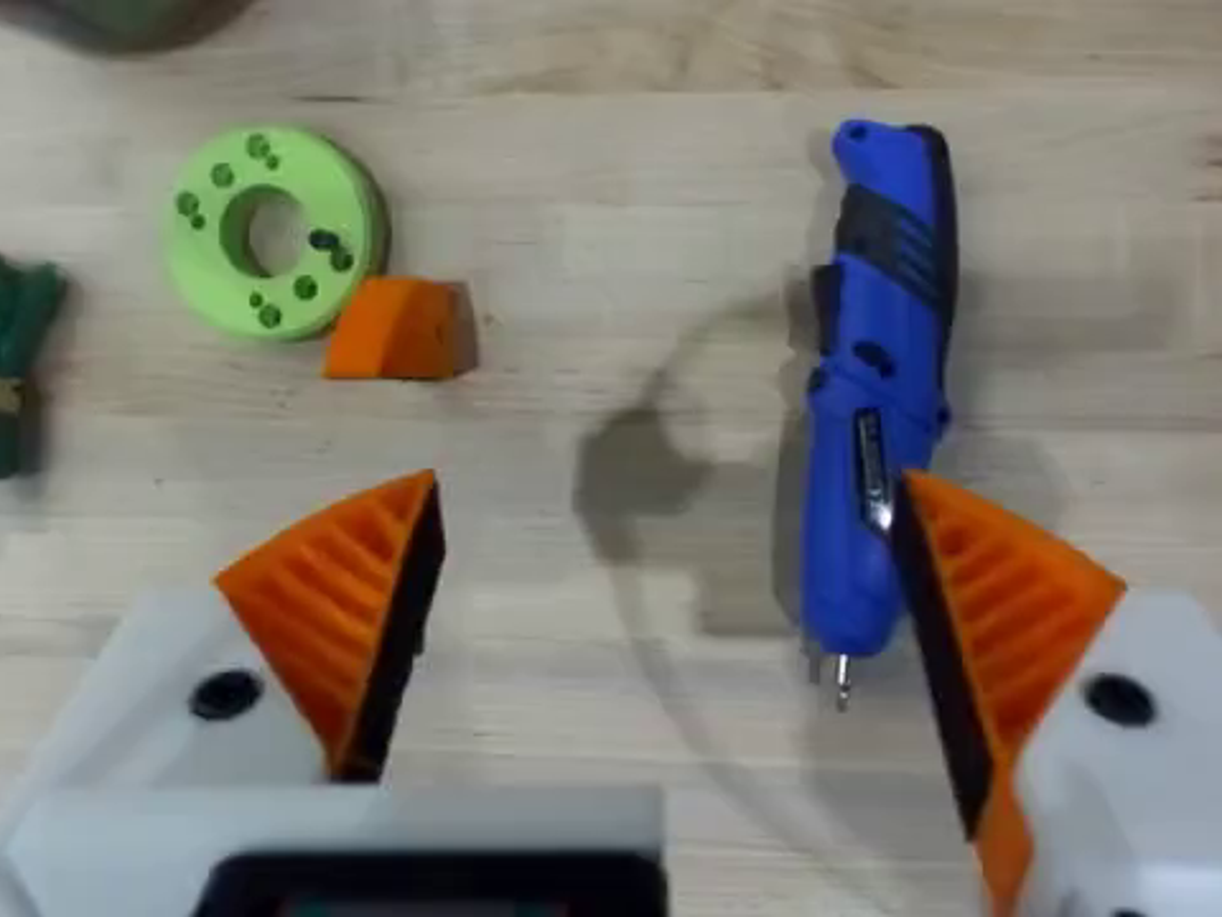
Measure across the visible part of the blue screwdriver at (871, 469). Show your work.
Actual size ≈ 19.8 cm
Opposite edges: (859, 657), (895, 128)
Size in the image = √((895 - 859)² + (657 - 128)²) = 530 px
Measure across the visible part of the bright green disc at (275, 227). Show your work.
Actual size ≈ 8.9 cm
Opposite edges: (202, 315), (339, 150)
Size in the image = √((339 - 202)² + (315 - 150)²) = 214 px
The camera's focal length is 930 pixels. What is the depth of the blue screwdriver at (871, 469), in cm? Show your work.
Distance from the camera = focal length · actual size / size in the image = 930 · 19.8 / 530 = 34.7 cm
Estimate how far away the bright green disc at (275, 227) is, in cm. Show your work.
Distance from the camera = focal length · actual size / size in the image = 930 · 8.9 / 214 = 38.7 cm
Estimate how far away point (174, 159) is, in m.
0.404
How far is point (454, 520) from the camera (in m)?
0.403
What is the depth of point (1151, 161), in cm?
37.0
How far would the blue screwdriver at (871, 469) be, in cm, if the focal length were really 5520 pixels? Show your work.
Distance from the camera = focal length · actual size / size in the image = 5520 · 19.8 / 530 = 206.2 cm
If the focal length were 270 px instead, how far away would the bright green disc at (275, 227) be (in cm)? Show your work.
Distance from the camera = focal length · actual size / size in the image = 270 · 8.9 / 214 = 11.2 cm
